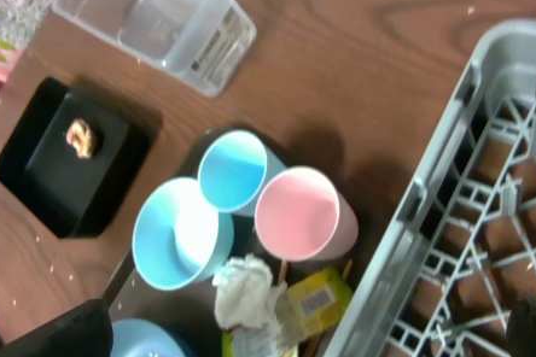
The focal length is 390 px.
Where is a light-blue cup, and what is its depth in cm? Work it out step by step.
Pixel: (240, 165)
Edges: (214, 205), (259, 140)
Size in the image = sqrt((259 - 214)**2 + (205 - 140)**2) = 79 px
True size ~ 7.5 cm
Distance = focal length * true size / size in the image = 390 * 7.5 / 79 = 37.0 cm
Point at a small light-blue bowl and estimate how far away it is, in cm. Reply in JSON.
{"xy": [144, 340], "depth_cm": 43.8}
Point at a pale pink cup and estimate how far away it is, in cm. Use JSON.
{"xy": [306, 215], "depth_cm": 36.4}
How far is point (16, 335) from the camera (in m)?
0.56
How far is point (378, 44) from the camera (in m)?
0.43
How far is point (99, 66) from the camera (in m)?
0.66
